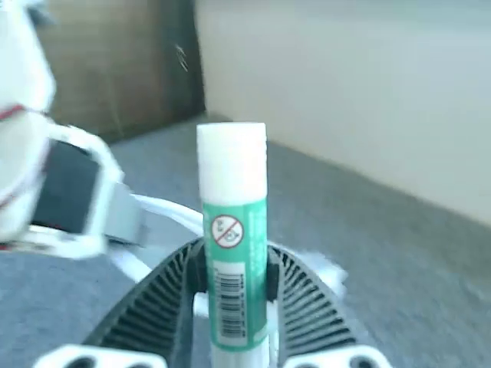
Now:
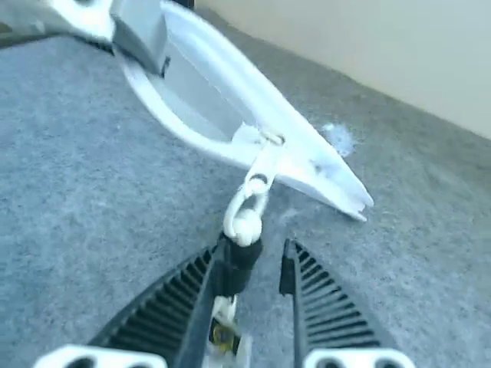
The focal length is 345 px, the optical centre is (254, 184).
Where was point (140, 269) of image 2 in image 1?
out of view
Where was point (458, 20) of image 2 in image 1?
[467, 117]
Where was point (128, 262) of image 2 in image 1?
out of view
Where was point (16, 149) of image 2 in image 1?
[34, 286]
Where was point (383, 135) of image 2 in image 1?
[408, 236]
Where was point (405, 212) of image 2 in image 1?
[444, 337]
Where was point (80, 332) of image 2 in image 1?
out of view
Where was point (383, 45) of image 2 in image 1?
[393, 141]
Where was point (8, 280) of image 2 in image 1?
out of view
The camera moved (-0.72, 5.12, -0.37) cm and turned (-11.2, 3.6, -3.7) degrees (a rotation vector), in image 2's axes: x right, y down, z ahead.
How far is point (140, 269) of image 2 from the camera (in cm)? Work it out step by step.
Same point in image 1: out of view, so can't triangulate
Estimated depth ≈ 25.1 cm
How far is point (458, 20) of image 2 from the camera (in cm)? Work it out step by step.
Same point in image 1: (467, 117)
Lens distortion: small
Corrected for the turn = (467, 117) rotated by (11.2, -3.6, 3.7) degrees = (455, 61)
Shift in y = 61 − 20 = 41 px
Pixels from centre = 61 − 184 = -123 px
Depth = (focal length × move down − pixels from centre × move ahead) ÷ shift = (345 × 5.12 − (-123) × (-0.37)) ÷ 41 = (1766.4 − 45.51) ÷ 41 = 1720.89 ÷ 41 = 42.0 cm
